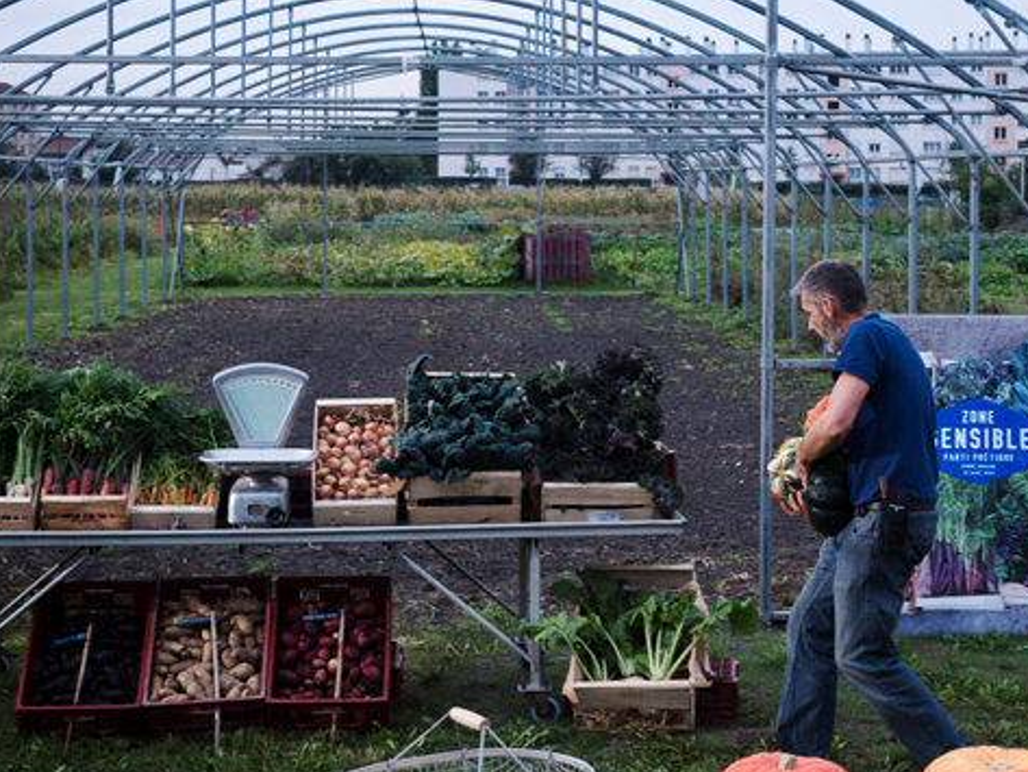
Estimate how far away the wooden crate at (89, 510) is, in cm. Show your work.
Endpoints: (39, 512), (128, 512)
Physical size ≈ 35.3 cm
Apparent size = 128 - 39 = 89 px
Focal length ≈ 1470 px
Depth = focal length · physical size / apparent size = 1470 · 35.3 / 89 = 583.0 cm
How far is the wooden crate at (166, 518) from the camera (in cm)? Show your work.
Endpoints: (128, 517), (216, 517)
Physical size ≈ 35.0 cm
Apparent size = 216 - 128 = 88 px
Depth = focal length · physical size / apparent size = 1470 · 35.0 / 88 = 584.7 cm
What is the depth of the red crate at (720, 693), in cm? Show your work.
Endpoints: (717, 656), (717, 721)
Physical size ≈ 26.8 cm
Apparent size = 721 - 656 = 65 px
Depth = focal length · physical size / apparent size = 1470 · 26.8 / 65 = 606.1 cm
